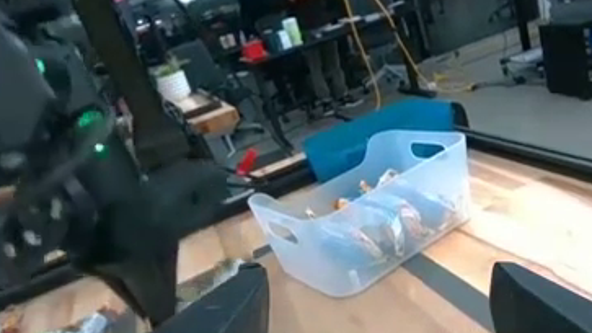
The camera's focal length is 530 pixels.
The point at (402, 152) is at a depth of 60.1 cm.
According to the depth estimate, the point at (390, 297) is 43.3 cm from the camera.
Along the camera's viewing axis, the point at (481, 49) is 573.2 cm out.
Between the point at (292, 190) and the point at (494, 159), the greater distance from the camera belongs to the point at (292, 190).
